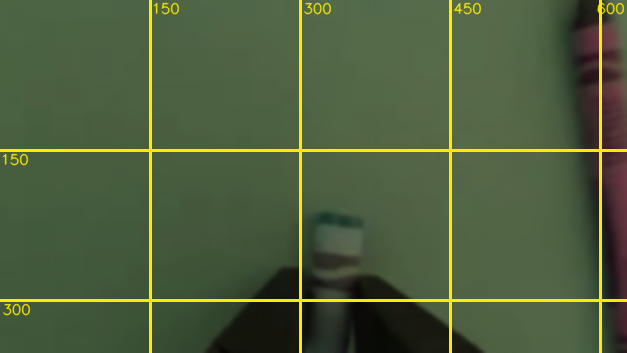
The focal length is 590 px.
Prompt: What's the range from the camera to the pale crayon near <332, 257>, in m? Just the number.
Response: 0.105

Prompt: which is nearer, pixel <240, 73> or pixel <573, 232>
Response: pixel <240, 73>

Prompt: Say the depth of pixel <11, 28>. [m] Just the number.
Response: 0.090

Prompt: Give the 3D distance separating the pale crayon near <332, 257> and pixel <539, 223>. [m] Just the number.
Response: 0.044

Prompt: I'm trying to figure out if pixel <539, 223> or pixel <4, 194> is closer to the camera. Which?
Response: pixel <4, 194>

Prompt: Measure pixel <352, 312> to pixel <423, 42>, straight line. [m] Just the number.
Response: 0.051

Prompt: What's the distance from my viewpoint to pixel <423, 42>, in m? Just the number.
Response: 0.113

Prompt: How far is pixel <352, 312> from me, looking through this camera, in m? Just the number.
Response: 0.105

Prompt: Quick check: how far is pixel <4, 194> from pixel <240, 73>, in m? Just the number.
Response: 0.043

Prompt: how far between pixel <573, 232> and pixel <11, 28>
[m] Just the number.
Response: 0.111

